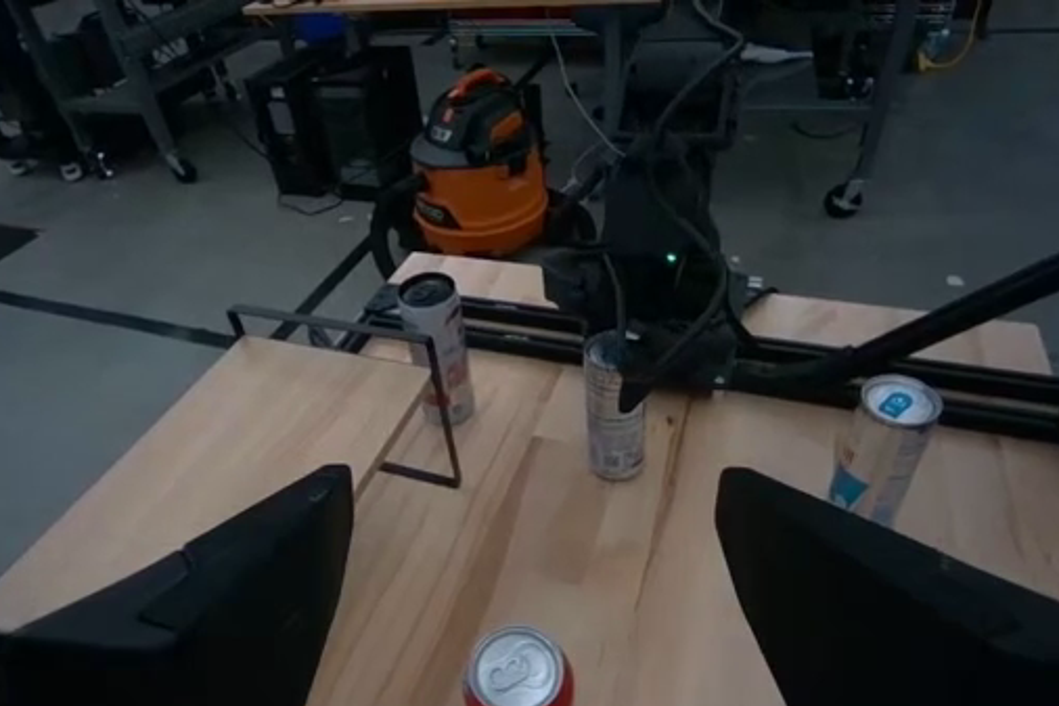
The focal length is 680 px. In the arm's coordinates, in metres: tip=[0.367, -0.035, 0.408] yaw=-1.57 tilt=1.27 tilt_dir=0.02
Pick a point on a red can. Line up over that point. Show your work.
Red can: at (520, 673)
Spot straight below the gripper: below the picture
Gap right in the picture ≈ -0.008 m
Gap up in the picture ≈ 0.130 m
Picture right, in the arm's axes = (cos(yaw), sin(yaw)) = (cos(-1.57), sin(-1.57)) = (0.001, -1.000)
Picture up, in the arm's axes = (-sin(yaw), cos(yaw)) = (1.000, 0.001)
Move = gap right × picture right + gap up × picture up = -0.008 × (0.001, -1.000) + 0.130 × (1.000, 0.001) = (0.130, 0.008) m
Target = tip + move = (0.367, -0.035) + (0.130, 0.008) = (0.497, -0.027) m
Length of the move = √(0.130² + 0.008²) = 0.130 m
Lined up already (within 0.02 m)? 0.130 ≥ 0.02, so no
